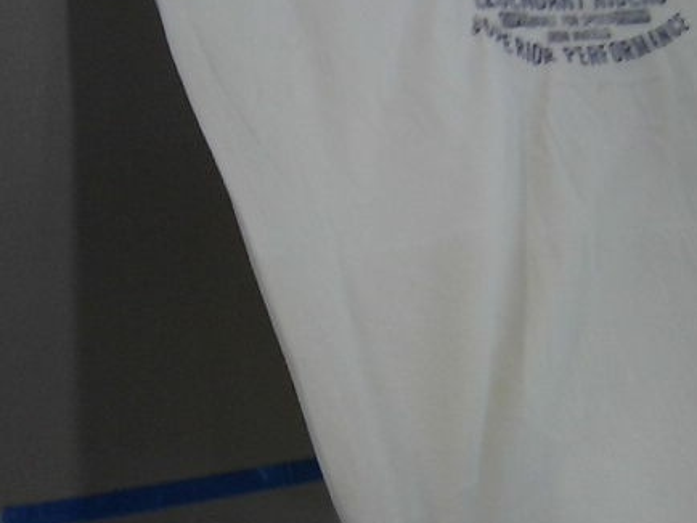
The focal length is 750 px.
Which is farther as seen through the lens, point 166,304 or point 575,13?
point 575,13

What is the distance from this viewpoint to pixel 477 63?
336 millimetres

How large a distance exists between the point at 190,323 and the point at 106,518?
0.258 feet

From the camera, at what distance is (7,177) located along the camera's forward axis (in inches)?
11.16

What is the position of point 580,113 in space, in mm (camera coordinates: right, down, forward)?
(107, -68, 344)

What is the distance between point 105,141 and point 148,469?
0.127 meters

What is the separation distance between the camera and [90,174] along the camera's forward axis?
0.291 metres

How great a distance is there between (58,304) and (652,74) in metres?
0.284

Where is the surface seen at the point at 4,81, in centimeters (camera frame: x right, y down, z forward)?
(-13.1, -6.9, 28.8)

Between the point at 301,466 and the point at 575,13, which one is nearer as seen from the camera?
the point at 301,466

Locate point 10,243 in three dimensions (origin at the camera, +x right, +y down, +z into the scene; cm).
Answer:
(-12.6, -0.7, 28.1)

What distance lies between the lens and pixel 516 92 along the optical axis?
1.119ft

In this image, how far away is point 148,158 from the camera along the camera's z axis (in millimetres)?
296

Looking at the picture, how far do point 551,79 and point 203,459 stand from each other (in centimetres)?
22.4

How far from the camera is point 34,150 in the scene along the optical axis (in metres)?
0.287

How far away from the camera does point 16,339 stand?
277mm

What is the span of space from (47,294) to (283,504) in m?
0.121

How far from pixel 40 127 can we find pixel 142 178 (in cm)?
4.2

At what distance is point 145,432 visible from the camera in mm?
285

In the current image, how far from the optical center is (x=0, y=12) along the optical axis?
29.0cm

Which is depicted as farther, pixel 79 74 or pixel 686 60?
pixel 686 60
